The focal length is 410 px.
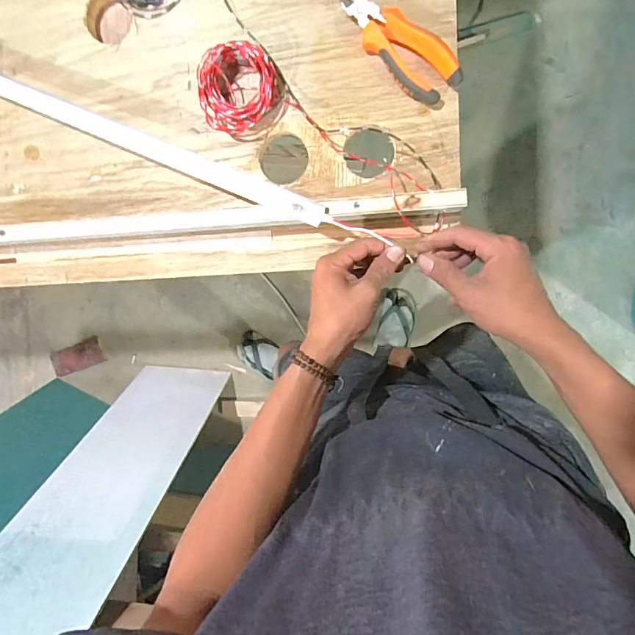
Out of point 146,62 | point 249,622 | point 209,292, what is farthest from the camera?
point 209,292

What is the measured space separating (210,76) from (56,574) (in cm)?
99.8

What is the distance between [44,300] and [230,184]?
1.45 metres

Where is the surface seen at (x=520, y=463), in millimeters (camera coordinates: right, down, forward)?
(160, 115, 322)

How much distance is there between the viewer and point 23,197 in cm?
51.8

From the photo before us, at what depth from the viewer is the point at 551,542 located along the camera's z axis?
0.26m

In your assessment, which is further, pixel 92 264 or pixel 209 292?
pixel 209 292

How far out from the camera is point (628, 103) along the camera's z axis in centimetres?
120.3

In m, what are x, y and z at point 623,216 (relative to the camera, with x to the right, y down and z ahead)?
(0.962, -0.318, 1.286)

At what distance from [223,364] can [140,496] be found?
22.04 inches

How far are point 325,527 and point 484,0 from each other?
1515 mm

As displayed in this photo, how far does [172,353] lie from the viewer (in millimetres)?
1511

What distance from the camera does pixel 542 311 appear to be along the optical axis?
339mm

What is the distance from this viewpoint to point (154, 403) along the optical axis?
4.170ft

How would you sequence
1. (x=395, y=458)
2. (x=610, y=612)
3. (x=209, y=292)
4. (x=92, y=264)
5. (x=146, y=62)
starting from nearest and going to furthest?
(x=610, y=612), (x=395, y=458), (x=146, y=62), (x=92, y=264), (x=209, y=292)

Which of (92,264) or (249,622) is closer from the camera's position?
(249,622)

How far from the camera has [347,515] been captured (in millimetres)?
317

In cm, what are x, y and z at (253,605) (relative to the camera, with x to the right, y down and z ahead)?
(-4.0, 18.2, 25.8)

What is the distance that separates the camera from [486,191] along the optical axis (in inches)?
49.65

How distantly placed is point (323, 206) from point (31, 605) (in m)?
0.96

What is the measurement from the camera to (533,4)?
120.6cm

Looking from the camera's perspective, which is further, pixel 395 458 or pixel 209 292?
pixel 209 292

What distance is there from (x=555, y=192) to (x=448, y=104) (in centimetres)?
100.7
